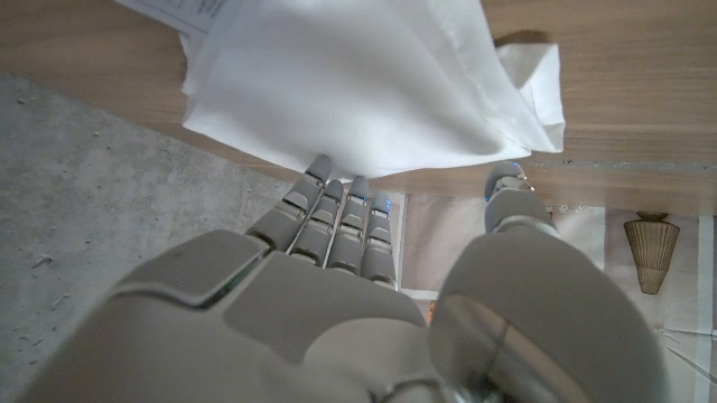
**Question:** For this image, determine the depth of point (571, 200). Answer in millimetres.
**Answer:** ~431 mm

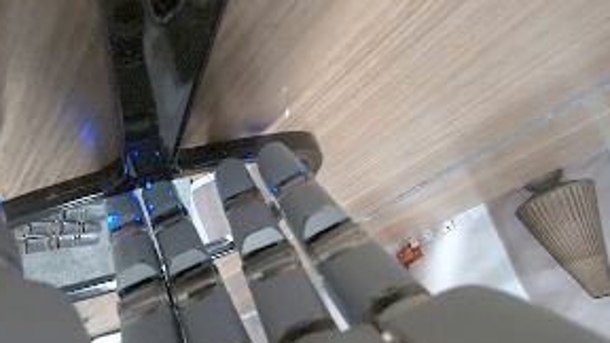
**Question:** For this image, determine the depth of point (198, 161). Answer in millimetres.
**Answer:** ~155 mm

